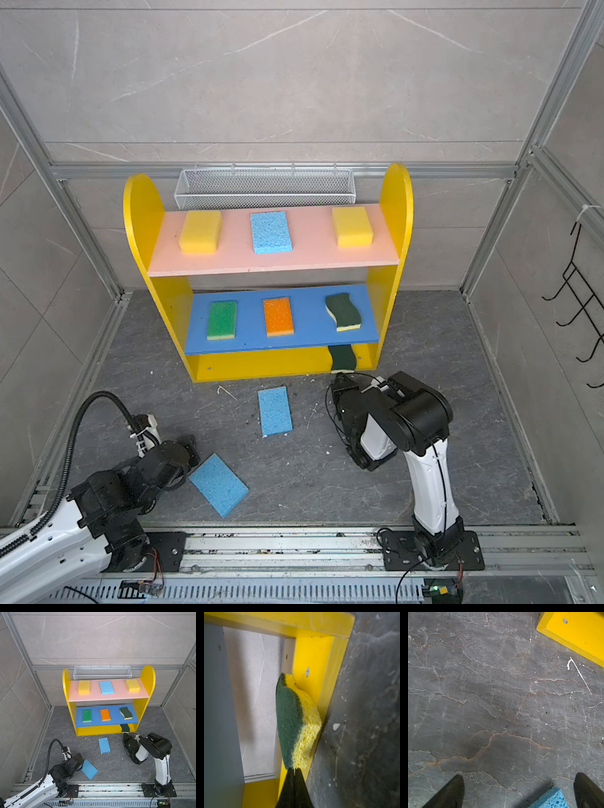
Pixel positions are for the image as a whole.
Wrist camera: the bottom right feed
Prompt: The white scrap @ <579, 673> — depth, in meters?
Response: 0.224 m

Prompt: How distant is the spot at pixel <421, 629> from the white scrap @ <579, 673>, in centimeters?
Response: 23.8 cm

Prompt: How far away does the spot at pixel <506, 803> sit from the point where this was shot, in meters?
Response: 0.155 m

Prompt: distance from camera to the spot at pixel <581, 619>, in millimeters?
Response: 239 mm

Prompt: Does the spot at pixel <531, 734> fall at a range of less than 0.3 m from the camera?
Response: yes

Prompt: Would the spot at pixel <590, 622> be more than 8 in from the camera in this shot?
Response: yes

